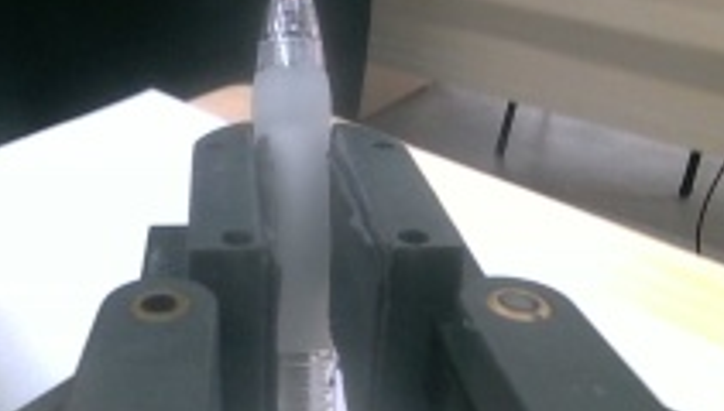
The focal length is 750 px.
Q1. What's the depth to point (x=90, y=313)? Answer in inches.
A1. 14.9in

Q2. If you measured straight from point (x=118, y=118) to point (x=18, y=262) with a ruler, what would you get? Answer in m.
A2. 0.195m

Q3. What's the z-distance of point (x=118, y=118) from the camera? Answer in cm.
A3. 57.8cm

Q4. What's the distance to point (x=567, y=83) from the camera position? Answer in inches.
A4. 60.2in

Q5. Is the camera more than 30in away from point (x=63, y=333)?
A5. no

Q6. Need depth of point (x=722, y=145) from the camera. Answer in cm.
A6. 141.2cm

